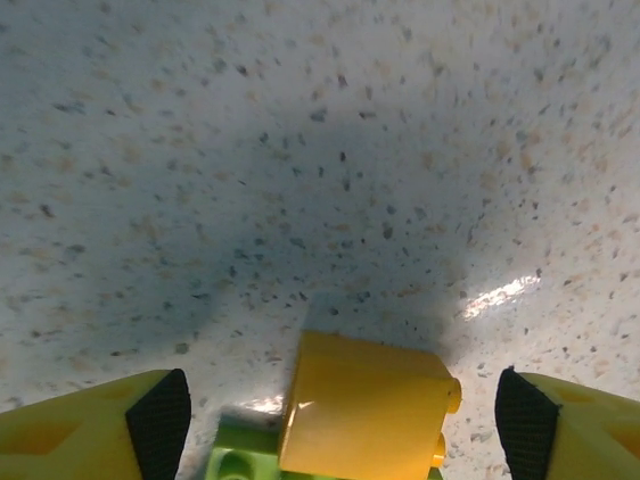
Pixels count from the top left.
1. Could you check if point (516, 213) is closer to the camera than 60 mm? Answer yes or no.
No
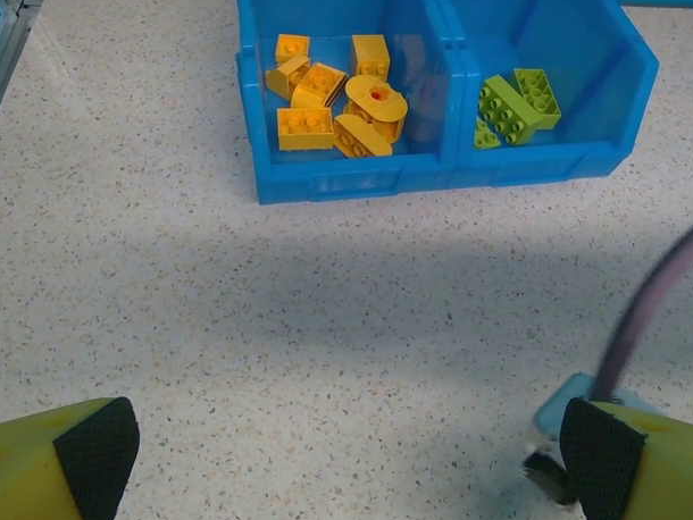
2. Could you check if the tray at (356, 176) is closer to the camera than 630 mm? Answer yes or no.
Yes
